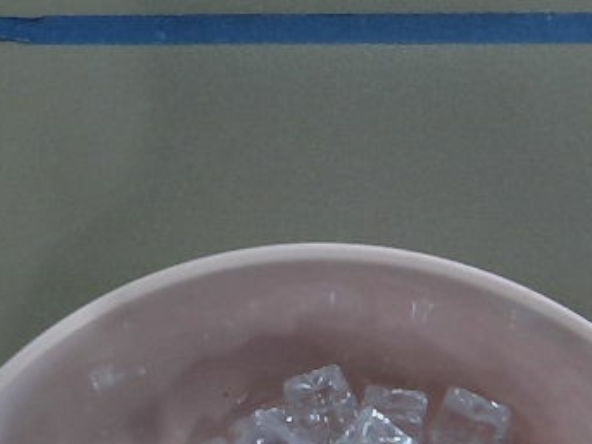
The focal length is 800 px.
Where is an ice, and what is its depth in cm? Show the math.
Pixel: (321, 403)
Edges: (305, 374), (338, 436)
Size in pixels = sqrt((338 - 305)^2 + (436 - 374)^2) = 70 px
Actual size ≈ 2.2 cm
Distance from the camera = focal length * actual size / size in pixels = 800 * 2.2 / 70 = 25.1 cm
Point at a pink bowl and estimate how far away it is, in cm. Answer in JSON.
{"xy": [140, 374], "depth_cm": 21.6}
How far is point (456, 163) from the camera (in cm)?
26.4
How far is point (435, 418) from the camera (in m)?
0.23
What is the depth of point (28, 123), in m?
0.27
